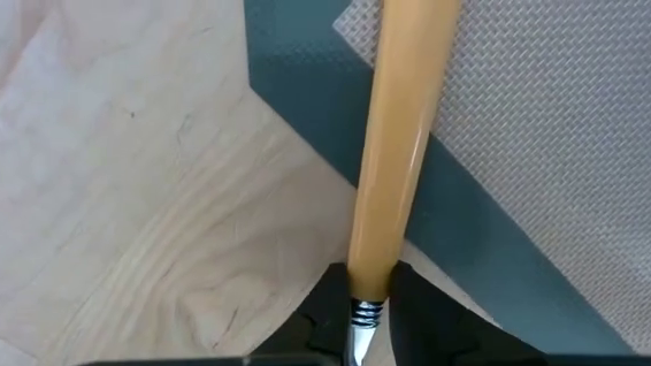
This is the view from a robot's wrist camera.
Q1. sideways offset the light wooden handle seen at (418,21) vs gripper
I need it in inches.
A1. right 0.4

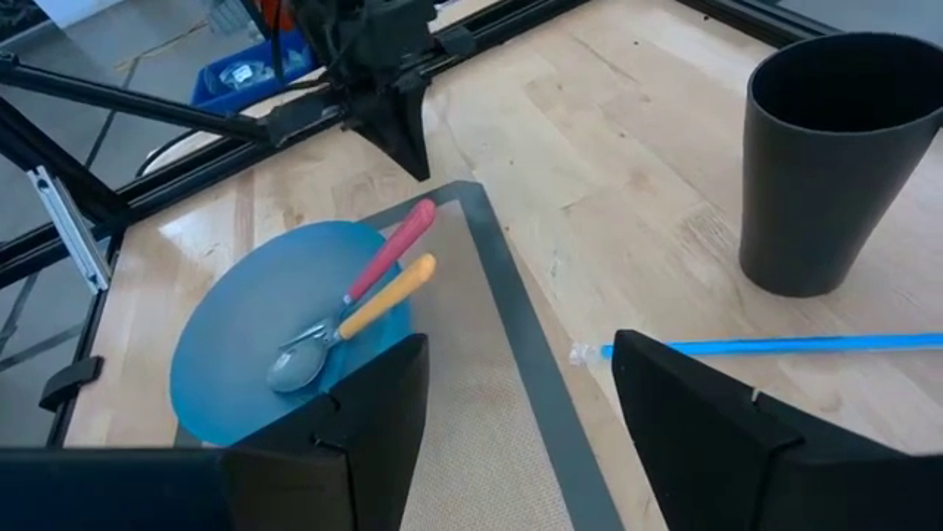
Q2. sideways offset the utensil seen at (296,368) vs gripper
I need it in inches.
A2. left 5.6

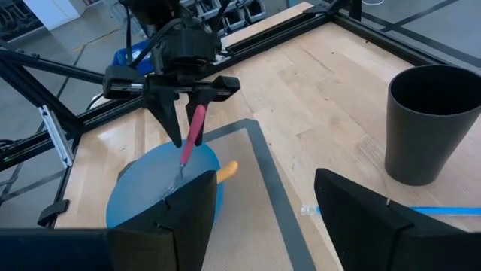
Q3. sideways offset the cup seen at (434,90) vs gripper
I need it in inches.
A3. right 7.8

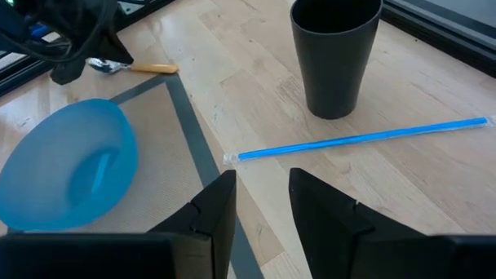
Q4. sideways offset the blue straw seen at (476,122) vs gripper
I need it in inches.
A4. right 9.2

